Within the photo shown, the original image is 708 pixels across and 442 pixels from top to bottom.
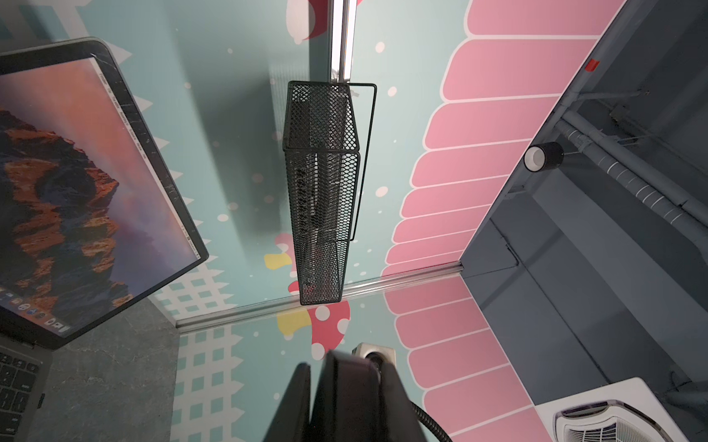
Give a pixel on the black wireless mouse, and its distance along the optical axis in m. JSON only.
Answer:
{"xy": [344, 397], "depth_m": 0.070}

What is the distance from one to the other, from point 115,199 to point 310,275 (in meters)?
0.296

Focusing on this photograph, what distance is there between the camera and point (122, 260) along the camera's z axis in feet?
1.070

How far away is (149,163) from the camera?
11.12 inches

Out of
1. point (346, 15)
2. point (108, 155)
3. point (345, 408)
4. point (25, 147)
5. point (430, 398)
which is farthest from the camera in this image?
point (430, 398)

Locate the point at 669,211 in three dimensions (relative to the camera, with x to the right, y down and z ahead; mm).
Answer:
(1559, -44, 1450)

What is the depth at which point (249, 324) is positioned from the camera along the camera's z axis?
843 mm

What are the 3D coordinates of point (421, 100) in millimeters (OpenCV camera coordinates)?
(122, -208, 520)

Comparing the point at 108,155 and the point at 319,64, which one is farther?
the point at 319,64

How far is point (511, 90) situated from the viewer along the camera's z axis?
1.877 feet

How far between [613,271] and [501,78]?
7.008 ft

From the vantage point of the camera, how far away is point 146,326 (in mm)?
581

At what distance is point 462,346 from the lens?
34.67 inches

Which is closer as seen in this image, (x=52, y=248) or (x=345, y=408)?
(x=345, y=408)

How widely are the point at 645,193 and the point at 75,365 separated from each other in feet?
7.484

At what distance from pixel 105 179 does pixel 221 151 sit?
8.38 inches

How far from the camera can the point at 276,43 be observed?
14.74 inches

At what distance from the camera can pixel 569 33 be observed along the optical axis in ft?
1.696
